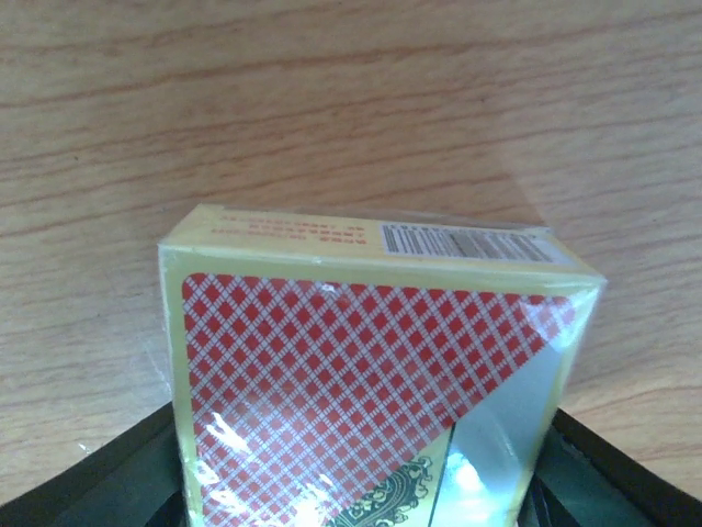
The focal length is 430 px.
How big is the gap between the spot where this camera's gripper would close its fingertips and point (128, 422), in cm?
5.2

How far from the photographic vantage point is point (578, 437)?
66 mm

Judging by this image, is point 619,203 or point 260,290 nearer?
point 260,290

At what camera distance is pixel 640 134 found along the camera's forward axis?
0.074m

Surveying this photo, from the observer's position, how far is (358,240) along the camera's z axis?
6.5 centimetres

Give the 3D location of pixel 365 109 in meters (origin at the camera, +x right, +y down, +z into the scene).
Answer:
(0.002, -0.025, 0.071)

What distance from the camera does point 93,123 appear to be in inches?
2.78

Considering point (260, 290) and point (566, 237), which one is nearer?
point (260, 290)

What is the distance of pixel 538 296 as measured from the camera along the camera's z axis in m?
0.060

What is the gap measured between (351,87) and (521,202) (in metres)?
0.037

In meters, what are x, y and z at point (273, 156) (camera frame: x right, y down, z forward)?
(-0.013, -0.018, 0.074)

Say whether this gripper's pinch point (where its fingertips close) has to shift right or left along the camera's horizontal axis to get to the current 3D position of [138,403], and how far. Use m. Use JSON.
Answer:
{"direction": "left", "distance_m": 0.048}

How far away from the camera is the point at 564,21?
0.066 meters

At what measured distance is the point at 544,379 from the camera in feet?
0.213

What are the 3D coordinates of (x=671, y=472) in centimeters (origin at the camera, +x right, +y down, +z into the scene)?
(8.2, 5.4, 10.9)

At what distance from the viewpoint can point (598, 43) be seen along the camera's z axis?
0.068 meters

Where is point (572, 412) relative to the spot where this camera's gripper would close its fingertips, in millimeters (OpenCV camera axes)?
(50, 1, 4)

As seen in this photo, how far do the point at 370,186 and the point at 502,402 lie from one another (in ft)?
0.137

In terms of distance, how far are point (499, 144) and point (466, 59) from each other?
0.015 meters

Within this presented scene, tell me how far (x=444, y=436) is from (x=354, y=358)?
0.068ft

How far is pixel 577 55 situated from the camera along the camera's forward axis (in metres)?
0.068

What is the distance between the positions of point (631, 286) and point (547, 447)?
0.129 feet

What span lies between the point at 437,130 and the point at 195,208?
4.3cm
